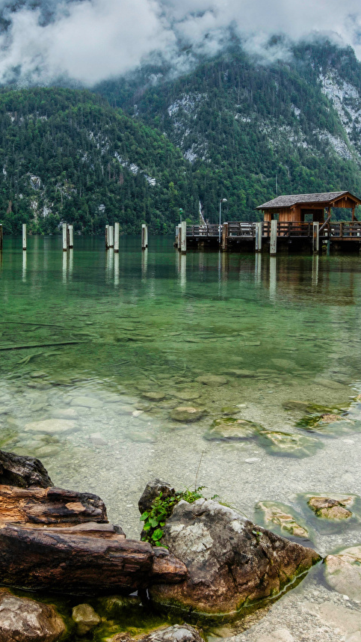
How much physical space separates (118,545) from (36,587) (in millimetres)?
603

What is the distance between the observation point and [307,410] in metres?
7.08

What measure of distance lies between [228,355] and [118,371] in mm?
2447

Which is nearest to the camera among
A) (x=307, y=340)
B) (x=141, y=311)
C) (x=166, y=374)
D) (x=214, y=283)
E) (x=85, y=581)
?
(x=85, y=581)

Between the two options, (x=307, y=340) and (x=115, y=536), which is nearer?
(x=115, y=536)

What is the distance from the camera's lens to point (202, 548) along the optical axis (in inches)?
138

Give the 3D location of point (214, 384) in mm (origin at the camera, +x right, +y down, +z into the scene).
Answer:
(566, 1052, 8314)

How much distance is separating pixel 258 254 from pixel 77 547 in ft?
164

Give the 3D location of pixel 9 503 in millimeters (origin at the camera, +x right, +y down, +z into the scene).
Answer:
(-1290, 1376, 3789)

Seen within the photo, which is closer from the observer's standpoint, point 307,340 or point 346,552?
point 346,552

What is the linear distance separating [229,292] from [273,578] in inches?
744

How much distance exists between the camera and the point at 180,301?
1926 cm

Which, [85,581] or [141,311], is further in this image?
[141,311]

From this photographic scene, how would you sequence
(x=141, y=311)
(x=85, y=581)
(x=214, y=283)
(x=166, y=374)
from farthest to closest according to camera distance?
(x=214, y=283)
(x=141, y=311)
(x=166, y=374)
(x=85, y=581)

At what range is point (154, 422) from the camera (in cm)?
654

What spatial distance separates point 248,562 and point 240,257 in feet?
151

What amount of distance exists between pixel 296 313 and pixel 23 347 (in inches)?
343

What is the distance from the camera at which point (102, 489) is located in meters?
4.74

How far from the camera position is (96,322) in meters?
14.1

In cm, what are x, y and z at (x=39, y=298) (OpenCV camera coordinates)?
(-541, -85, 1929)

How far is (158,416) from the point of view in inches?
267

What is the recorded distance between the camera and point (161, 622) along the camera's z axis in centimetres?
314

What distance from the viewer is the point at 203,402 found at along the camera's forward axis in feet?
24.3
